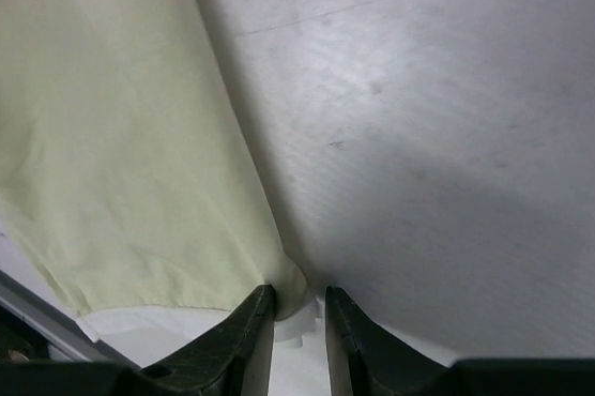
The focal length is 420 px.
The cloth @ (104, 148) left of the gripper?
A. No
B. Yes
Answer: B
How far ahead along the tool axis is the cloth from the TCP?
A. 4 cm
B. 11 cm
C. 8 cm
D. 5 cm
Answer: D
